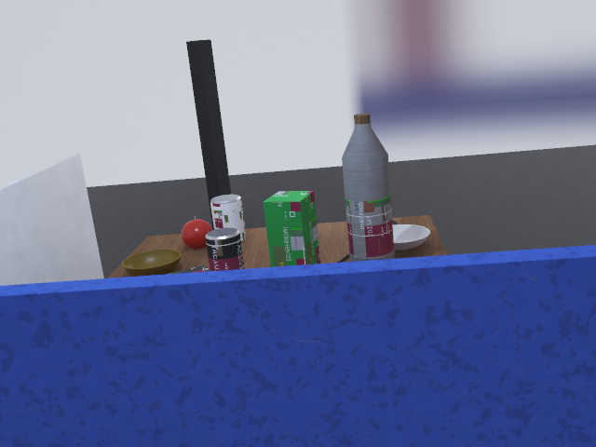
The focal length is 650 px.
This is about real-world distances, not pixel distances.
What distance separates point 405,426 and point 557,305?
123 mm

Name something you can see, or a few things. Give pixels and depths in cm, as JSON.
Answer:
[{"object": "bottle", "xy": [367, 195], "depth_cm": 122.1}, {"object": "can", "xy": [228, 213], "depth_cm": 154.2}, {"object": "bowl", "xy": [152, 262], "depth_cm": 145.7}]

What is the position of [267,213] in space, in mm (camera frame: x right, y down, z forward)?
(-52, -17, 1126)

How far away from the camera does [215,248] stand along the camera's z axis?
1217 mm

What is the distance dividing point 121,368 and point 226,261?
797mm

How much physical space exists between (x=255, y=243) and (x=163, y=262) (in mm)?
228

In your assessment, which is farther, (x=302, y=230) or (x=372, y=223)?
(x=372, y=223)

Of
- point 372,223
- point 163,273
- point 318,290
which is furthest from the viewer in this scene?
point 163,273

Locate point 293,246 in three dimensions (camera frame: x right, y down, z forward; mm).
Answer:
(-7, 39, 1127)

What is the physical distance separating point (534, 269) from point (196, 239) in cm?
120.5

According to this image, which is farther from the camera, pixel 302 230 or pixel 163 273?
pixel 163 273

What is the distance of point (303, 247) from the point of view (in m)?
1.121

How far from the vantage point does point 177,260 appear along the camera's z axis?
1385mm

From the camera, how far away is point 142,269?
1.346 meters

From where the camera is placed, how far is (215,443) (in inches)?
17.19

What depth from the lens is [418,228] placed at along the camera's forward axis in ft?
4.803

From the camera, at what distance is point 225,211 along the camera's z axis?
1540 millimetres

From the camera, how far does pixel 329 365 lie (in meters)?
0.414
